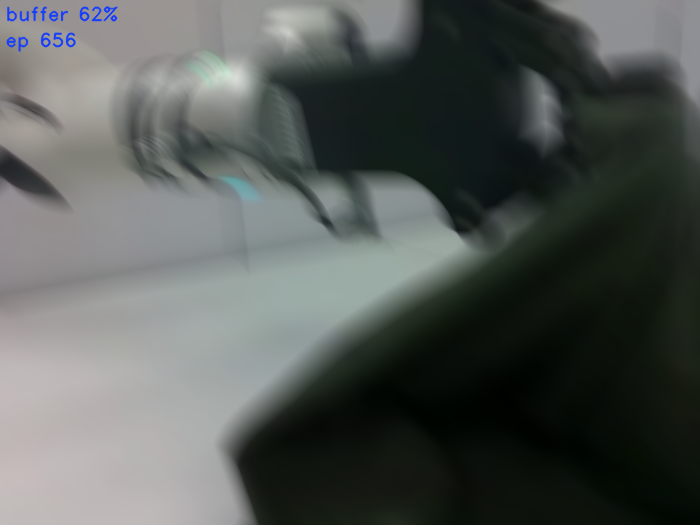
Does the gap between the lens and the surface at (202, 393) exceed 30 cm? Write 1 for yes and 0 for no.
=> 1
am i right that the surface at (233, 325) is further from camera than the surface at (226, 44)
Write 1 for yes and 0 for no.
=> 0
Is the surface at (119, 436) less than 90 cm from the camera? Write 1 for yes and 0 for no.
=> 1
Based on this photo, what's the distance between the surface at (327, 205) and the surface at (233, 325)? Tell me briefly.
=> Approximately 32.2 cm.
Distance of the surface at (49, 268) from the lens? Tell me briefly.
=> Close to 74.7 cm.
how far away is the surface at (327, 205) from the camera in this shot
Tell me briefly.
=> About 89.5 cm from the camera.
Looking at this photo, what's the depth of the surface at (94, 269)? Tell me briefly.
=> Depth: 77.1 cm.
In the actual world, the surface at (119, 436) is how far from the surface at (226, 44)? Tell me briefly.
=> About 51.4 cm, straight-line.
